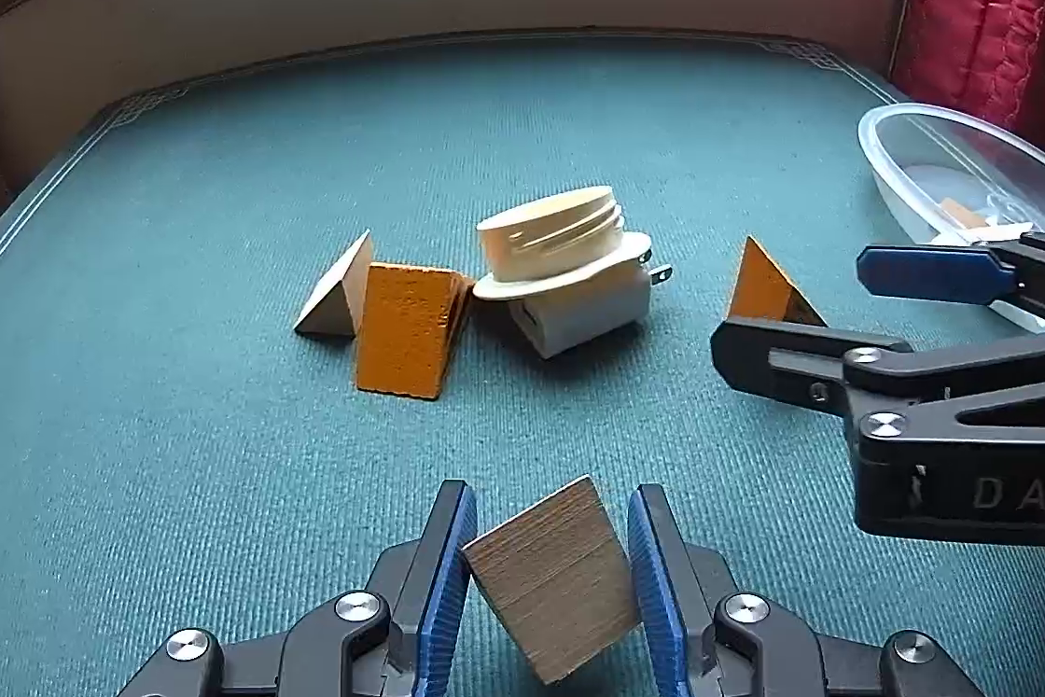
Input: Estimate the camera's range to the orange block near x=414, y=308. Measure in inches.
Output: 7 inches.
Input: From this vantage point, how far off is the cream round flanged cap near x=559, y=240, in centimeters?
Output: 18 centimeters.
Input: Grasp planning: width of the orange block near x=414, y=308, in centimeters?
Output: 3 centimeters.
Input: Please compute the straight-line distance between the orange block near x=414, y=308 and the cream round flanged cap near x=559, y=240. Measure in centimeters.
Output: 5 centimeters.
